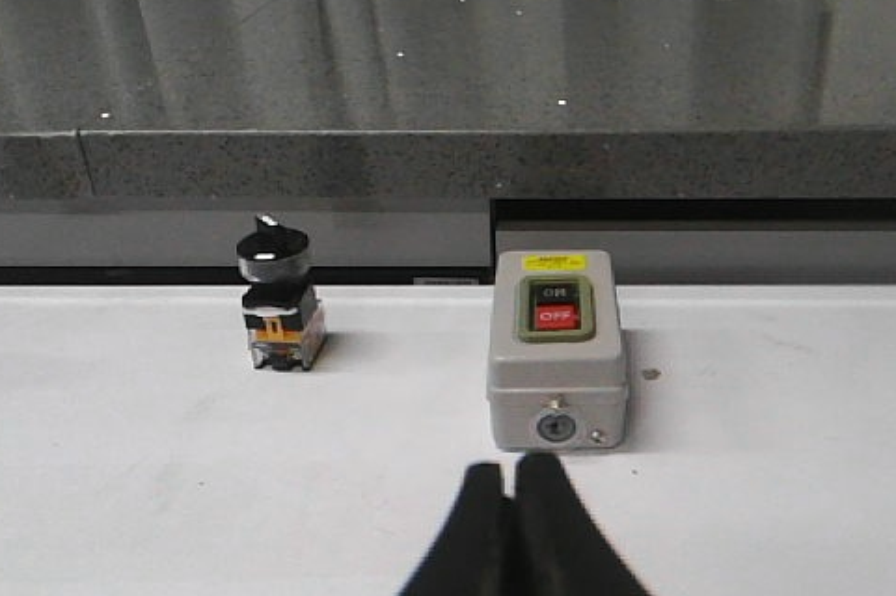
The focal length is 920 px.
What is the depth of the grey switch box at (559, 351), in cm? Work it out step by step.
True span ≈ 5.6 cm
Edges: (490, 351), (624, 351)
Span in the image = 624 - 490 = 134 px
Distance = focal length · true span / span in the image = 920 · 5.6 / 134 = 38.4 cm
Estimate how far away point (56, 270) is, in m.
0.551
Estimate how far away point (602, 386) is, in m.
0.378
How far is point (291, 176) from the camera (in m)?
0.500
